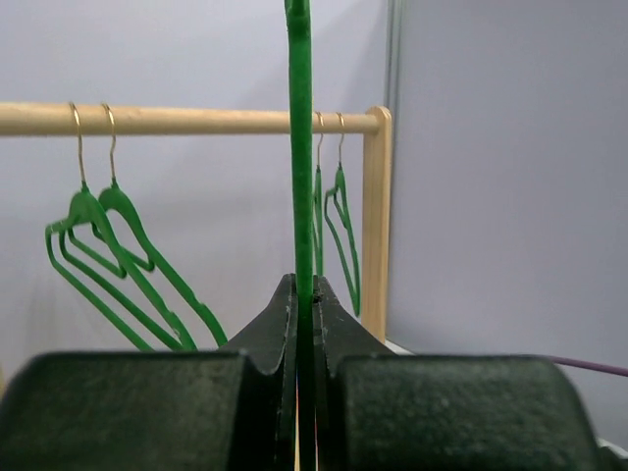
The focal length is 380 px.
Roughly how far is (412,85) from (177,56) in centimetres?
56.1

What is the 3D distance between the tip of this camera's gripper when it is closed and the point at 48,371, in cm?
11.8

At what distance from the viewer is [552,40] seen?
2.246 feet

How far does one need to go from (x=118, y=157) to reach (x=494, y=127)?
28.56 inches

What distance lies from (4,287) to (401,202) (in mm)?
857

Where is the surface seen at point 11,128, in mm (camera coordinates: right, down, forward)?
(-261, -95, 325)

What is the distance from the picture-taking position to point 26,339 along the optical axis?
0.586m

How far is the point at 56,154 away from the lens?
1.838ft

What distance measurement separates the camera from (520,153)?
2.520 feet

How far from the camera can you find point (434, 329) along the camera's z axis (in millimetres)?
1016

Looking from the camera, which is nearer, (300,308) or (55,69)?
(300,308)

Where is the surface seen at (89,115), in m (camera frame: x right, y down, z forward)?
(-0.211, -0.116, 0.354)

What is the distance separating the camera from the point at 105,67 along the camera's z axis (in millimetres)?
572

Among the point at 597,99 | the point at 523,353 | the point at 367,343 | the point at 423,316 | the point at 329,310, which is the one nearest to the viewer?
the point at 367,343

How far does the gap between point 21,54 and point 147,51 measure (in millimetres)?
166

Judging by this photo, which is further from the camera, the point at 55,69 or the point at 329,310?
the point at 55,69

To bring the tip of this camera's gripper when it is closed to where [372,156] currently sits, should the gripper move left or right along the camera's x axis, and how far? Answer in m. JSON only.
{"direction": "right", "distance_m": 0.094}

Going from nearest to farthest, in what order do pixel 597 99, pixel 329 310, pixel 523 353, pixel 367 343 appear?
pixel 367 343
pixel 329 310
pixel 597 99
pixel 523 353

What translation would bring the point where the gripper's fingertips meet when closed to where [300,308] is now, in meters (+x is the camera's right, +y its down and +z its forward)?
(-0.003, 0.002, -0.033)

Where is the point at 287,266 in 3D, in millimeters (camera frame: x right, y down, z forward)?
(-63, 63, 882)

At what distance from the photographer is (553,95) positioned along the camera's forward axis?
0.700m

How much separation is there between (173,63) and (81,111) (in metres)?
0.326

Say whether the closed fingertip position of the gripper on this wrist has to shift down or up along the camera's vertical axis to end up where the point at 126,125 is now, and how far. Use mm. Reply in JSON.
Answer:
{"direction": "up", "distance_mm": 132}

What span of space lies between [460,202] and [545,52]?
1.105 ft

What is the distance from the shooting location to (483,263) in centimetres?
87.8

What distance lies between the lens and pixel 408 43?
91.1 centimetres

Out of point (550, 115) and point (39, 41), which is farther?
point (550, 115)
